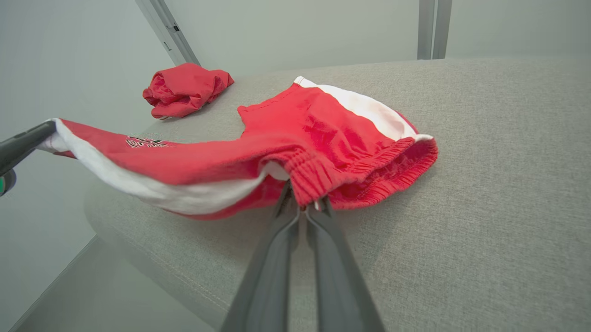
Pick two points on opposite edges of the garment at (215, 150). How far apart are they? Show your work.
Actual span ≈ 29.5 cm
Endpoints: (79, 160), (428, 135)
Span in pixels = √((428 - 79)² + (160 - 135)²) = 350 px
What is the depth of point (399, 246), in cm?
19.6
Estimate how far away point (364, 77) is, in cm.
40.9
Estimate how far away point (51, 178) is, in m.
0.694
